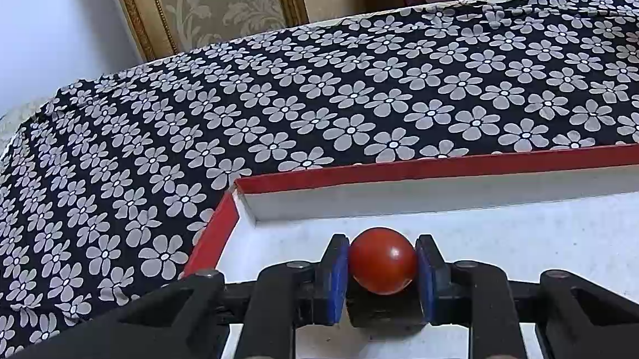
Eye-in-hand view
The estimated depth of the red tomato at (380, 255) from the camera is 0.135m.
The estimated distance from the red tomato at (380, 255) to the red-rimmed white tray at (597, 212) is 0.145m.
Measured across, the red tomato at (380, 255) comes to 0.024m.
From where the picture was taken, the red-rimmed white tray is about 0.212m away.
